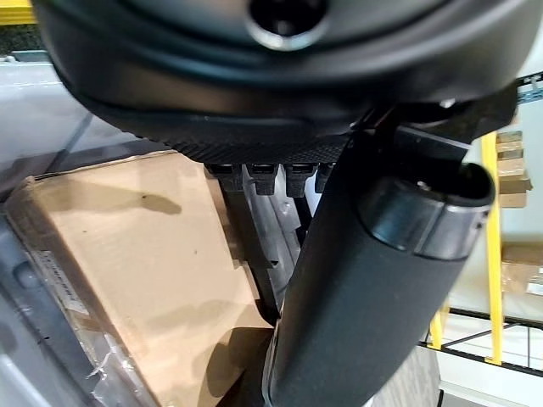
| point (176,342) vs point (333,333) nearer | point (333,333) |
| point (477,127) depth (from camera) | 5.2 cm |
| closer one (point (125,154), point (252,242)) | point (125,154) |
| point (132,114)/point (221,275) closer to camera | point (132,114) |
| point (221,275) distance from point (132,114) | 28.8 cm |
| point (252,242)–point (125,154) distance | 16.4 cm |
